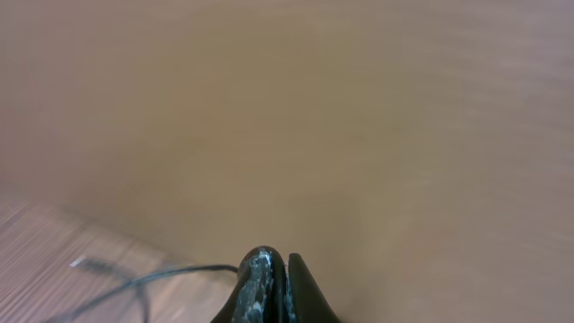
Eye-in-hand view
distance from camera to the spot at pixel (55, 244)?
Roughly 36.5 centimeters from the viewpoint.
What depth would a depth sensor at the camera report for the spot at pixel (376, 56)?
It's 12.1 centimeters away.
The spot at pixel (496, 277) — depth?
I'd estimate 18.9 centimeters.
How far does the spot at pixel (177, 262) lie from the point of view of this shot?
35.9 centimeters or so.
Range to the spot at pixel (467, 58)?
Looks like 11.1 centimeters.
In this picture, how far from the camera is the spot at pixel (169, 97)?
It's roughly 17.6 centimeters from the lens.
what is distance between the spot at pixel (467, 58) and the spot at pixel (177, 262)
Approximately 36.1 centimeters.
